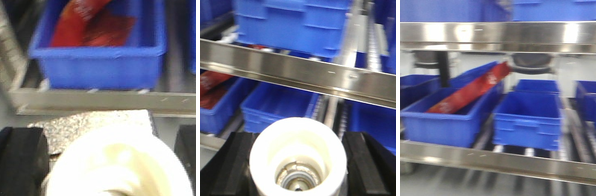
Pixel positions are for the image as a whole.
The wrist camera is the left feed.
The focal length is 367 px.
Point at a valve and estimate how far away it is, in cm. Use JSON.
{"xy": [118, 185], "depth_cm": 8.7}
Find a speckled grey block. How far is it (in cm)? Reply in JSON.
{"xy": [92, 122], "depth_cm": 11.7}
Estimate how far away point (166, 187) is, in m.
0.09
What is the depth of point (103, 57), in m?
0.90
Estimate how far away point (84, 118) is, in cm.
12.1
